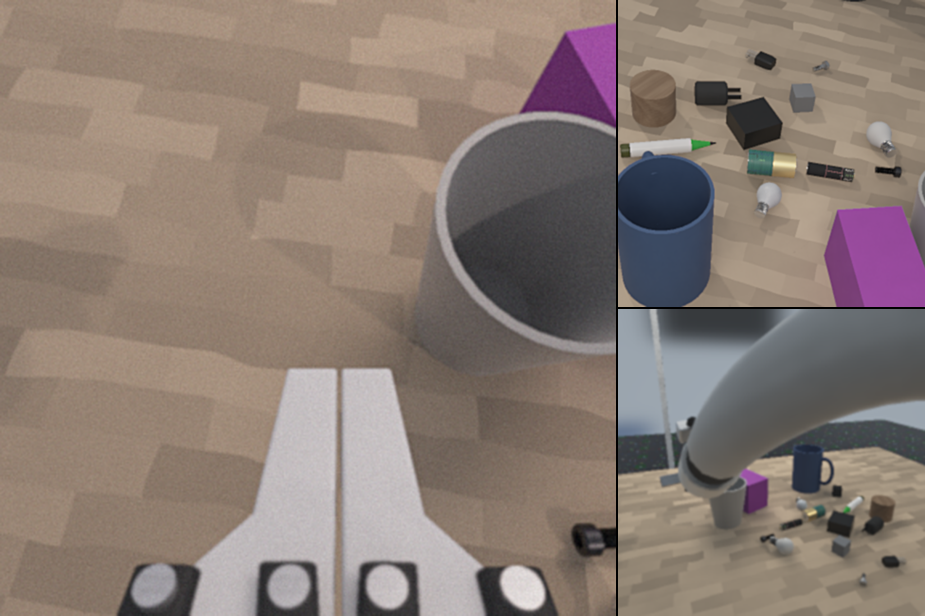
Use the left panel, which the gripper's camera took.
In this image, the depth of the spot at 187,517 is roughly 193 mm.
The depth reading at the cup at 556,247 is 190 mm.
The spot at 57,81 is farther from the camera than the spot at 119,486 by 73 mm.
